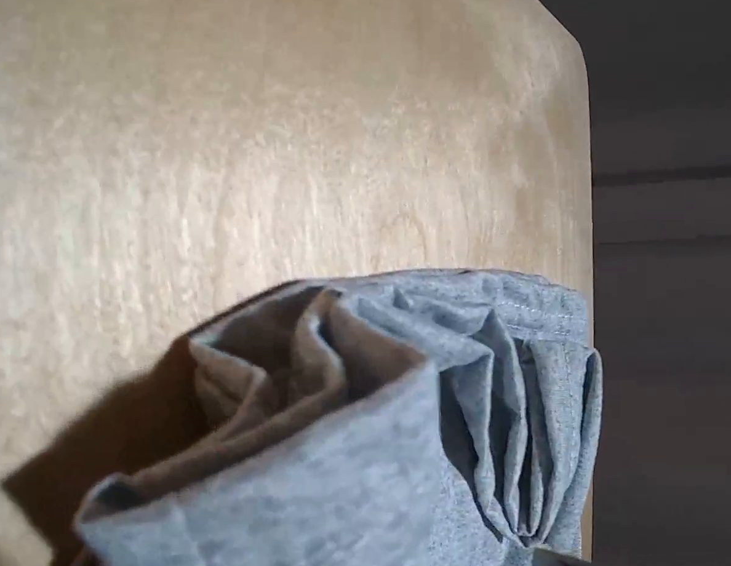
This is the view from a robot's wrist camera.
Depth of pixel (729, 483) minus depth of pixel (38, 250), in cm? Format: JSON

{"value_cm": 64.3}

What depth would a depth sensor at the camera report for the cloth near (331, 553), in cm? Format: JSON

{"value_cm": 7.3}

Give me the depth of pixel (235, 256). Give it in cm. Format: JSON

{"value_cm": 10.5}

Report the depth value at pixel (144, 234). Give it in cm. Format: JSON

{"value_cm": 9.0}

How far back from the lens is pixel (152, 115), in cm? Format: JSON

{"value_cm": 9.3}

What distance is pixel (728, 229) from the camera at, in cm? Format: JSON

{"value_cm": 70.5}

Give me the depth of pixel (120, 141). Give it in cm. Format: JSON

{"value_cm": 8.8}

